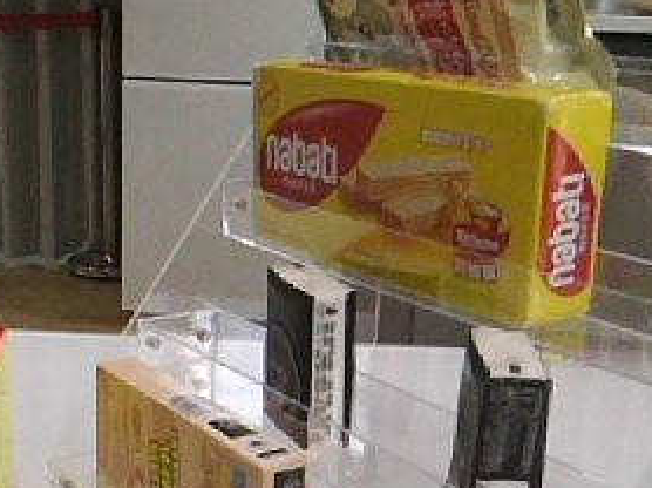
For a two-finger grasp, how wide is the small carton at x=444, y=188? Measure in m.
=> 0.093 m
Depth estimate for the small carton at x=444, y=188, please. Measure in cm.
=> 48.4 cm
